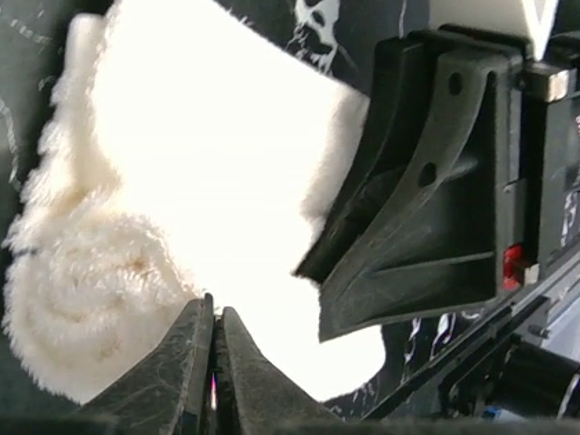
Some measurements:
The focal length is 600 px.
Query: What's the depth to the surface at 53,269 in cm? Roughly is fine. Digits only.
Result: 16
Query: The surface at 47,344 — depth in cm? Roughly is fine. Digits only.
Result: 16
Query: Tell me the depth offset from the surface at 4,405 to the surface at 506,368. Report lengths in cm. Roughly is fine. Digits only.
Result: 34
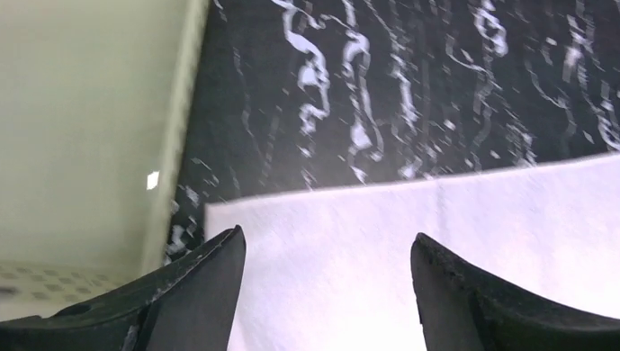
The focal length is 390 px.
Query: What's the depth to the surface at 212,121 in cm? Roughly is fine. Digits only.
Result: 29
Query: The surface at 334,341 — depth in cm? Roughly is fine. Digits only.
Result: 29
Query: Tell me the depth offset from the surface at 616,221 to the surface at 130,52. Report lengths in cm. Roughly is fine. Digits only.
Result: -6
